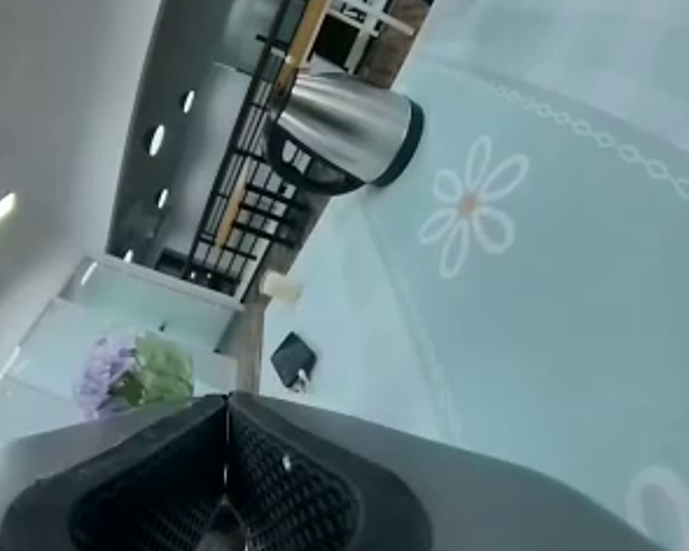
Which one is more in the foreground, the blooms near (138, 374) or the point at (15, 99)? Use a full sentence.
Comparing the blooms near (138, 374) and the point at (15, 99), the smaller distance from the camera belongs to the blooms near (138, 374).
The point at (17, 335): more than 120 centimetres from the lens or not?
Yes.
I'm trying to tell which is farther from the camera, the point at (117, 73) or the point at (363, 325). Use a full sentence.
Of the two, the point at (117, 73) and the point at (363, 325), the farther is the point at (117, 73).
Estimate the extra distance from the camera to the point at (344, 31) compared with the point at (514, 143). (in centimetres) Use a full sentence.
Seen from the camera, the point at (344, 31) lies further off than the point at (514, 143) by about 272 centimetres.
